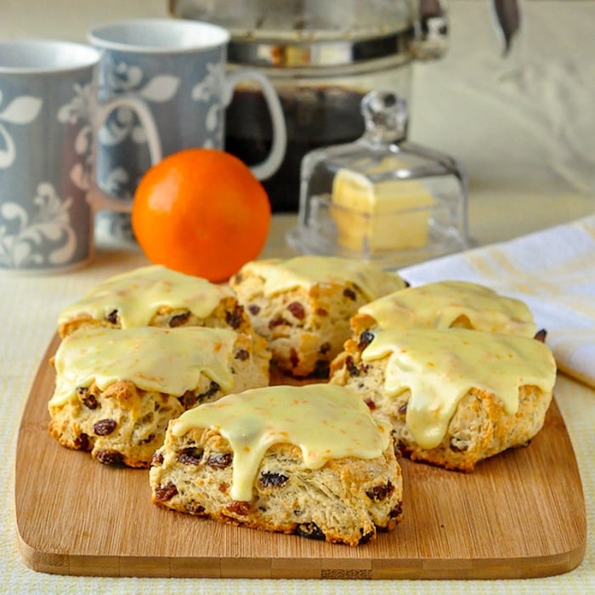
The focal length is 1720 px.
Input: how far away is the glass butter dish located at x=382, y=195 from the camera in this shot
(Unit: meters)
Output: Approx. 0.921 meters
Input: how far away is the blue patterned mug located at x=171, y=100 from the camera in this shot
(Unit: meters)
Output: Approx. 0.935 meters
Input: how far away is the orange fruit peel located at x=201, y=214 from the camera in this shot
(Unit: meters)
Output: Approx. 0.882 meters
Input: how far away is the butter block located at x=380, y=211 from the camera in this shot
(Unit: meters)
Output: Approx. 0.921 meters
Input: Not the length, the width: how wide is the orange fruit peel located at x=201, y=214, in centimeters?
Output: Approx. 7.1 centimeters
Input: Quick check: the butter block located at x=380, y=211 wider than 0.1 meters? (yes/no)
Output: No
